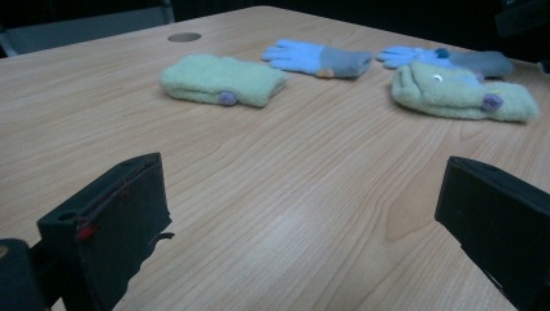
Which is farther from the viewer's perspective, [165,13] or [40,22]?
[165,13]

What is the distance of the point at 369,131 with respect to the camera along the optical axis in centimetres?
22.9

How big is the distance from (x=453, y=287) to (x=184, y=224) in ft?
0.449

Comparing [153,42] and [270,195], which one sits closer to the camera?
[270,195]

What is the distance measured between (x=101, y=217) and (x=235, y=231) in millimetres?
96

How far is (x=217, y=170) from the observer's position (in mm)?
191

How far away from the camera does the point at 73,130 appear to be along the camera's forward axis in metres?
0.227

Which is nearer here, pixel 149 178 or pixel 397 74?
pixel 149 178

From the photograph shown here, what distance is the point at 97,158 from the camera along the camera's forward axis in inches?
7.85

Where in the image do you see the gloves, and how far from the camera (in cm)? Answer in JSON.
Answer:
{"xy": [223, 79], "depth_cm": 26.2}

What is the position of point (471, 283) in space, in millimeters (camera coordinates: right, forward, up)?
(92, 131, -60)

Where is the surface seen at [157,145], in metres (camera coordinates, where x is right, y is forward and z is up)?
(-0.088, 0.212, 0.008)

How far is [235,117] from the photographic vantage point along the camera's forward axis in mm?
245

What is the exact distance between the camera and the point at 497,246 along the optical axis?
6.9 cm

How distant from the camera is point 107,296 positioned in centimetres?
6.4

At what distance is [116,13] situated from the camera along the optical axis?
145.4 cm

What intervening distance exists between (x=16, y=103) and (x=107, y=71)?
9.0cm

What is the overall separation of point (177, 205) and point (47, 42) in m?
1.556
